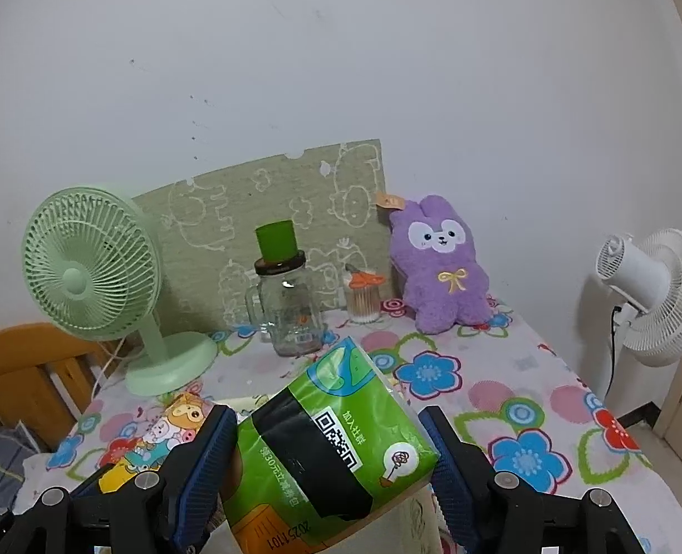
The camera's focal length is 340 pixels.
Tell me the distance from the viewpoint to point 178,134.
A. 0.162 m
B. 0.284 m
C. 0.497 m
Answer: C
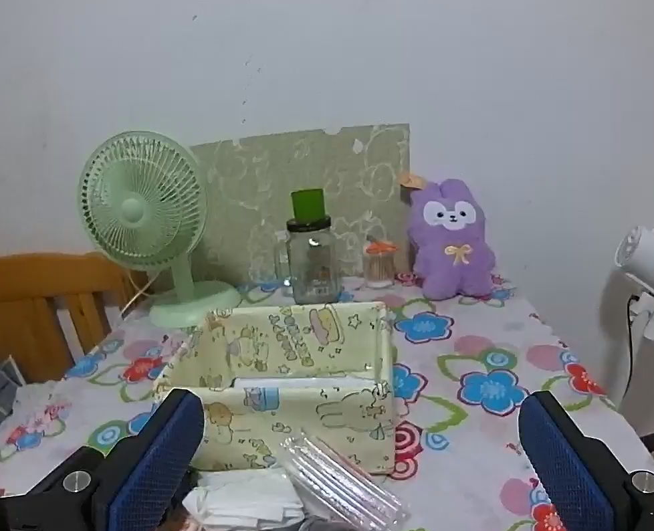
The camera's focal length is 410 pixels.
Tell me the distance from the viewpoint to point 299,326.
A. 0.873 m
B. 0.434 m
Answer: B
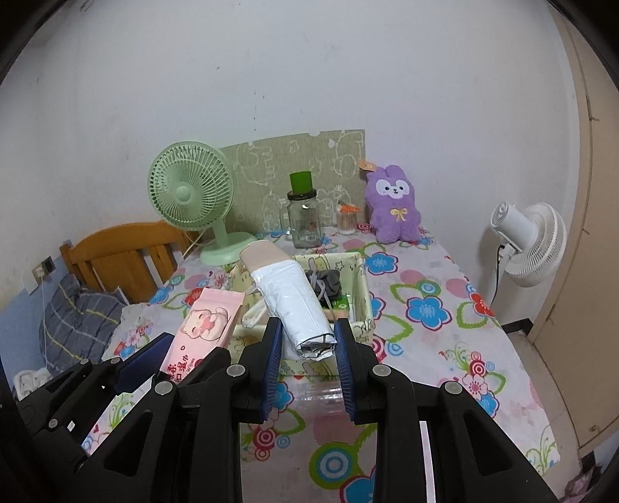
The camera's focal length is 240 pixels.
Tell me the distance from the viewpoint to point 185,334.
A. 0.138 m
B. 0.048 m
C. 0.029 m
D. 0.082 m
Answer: A
